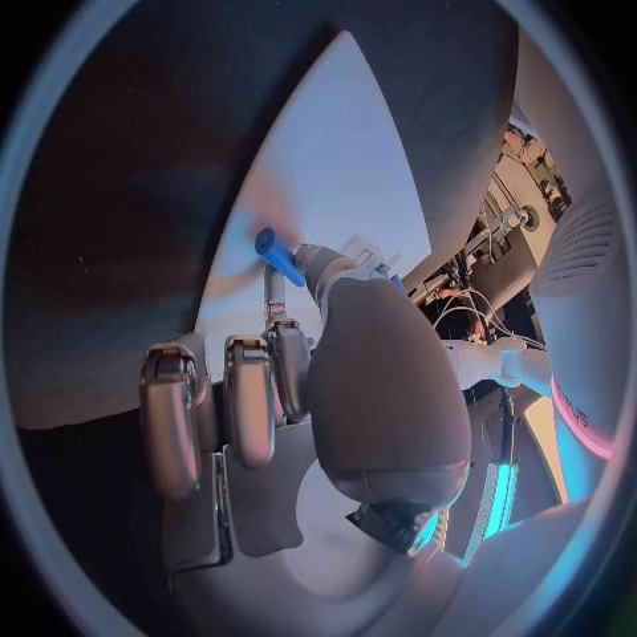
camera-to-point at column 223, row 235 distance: 0.086 metres
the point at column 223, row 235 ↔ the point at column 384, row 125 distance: 0.101 metres
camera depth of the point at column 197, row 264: 0.094 metres
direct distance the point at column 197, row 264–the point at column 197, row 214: 0.031 metres
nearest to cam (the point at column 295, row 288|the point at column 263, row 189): the point at column 263, row 189
